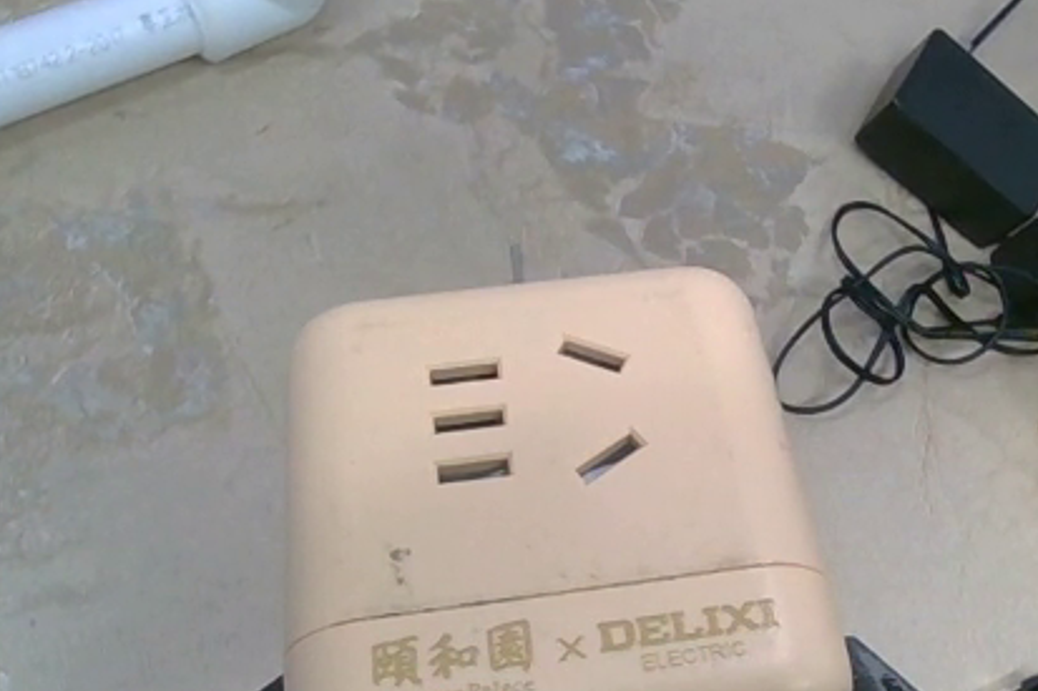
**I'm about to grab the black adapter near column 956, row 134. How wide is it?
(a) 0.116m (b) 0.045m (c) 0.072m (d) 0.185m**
(c) 0.072m

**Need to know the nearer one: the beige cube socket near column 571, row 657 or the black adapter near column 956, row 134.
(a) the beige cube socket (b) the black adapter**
(a) the beige cube socket

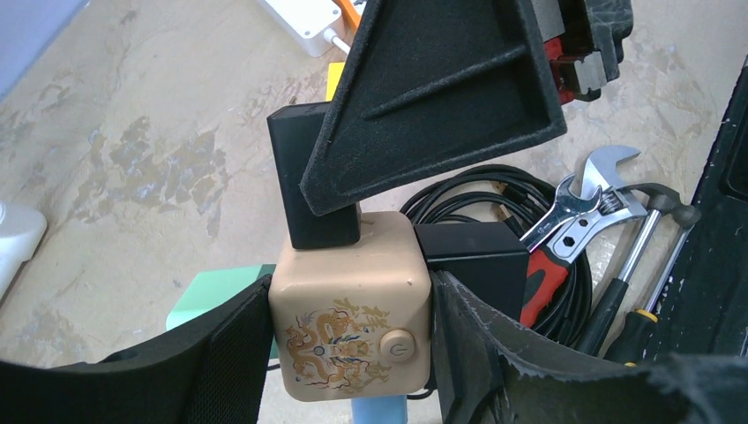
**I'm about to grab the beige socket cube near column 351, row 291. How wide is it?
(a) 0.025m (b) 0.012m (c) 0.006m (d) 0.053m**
(d) 0.053m

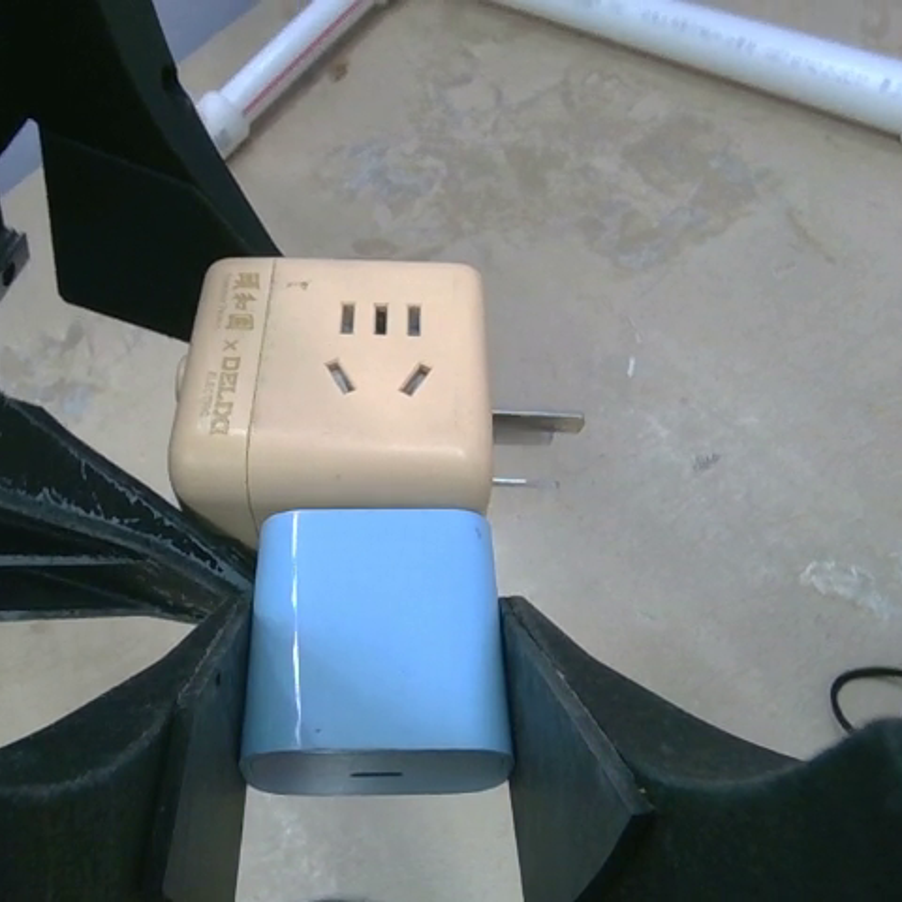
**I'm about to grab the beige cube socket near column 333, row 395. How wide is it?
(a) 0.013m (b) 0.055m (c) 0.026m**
(b) 0.055m

